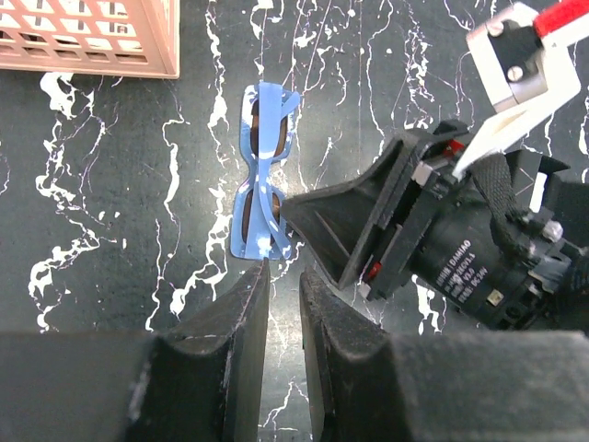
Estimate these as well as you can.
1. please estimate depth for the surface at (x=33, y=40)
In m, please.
0.249 metres
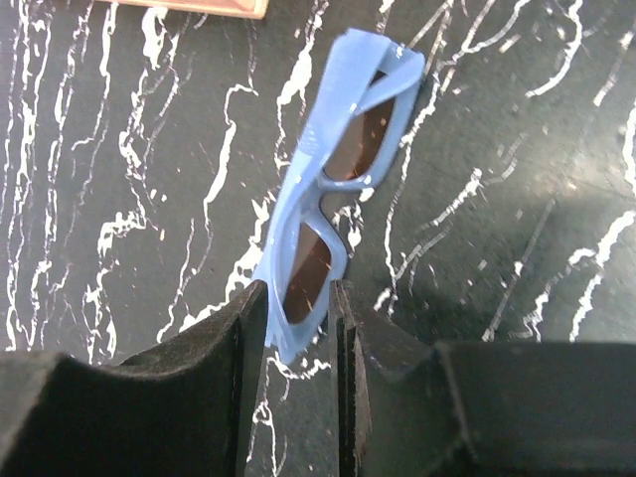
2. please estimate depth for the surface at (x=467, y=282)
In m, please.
0.155 metres
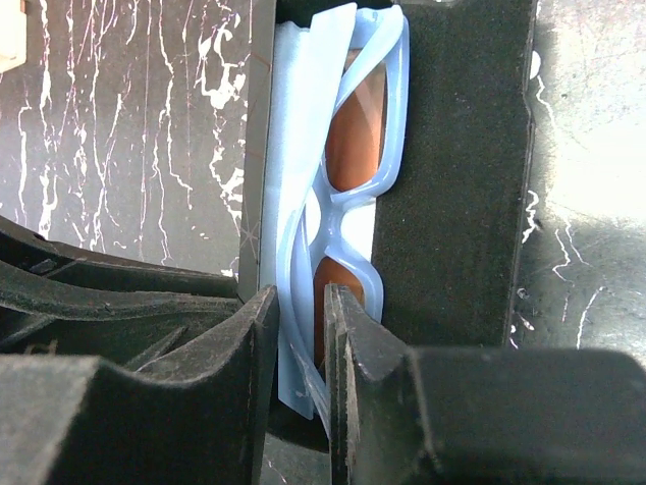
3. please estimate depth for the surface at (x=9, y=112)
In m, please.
0.336 metres
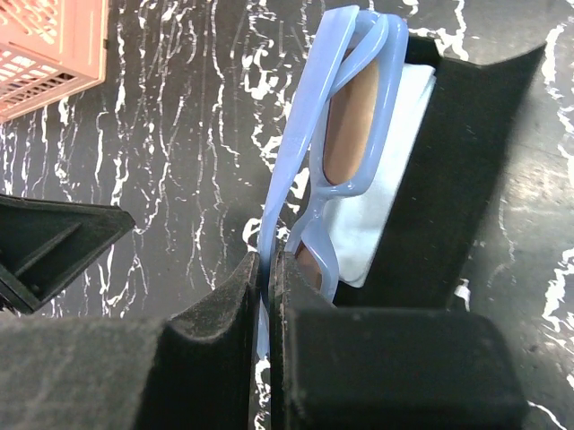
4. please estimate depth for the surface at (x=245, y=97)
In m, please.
0.280 metres
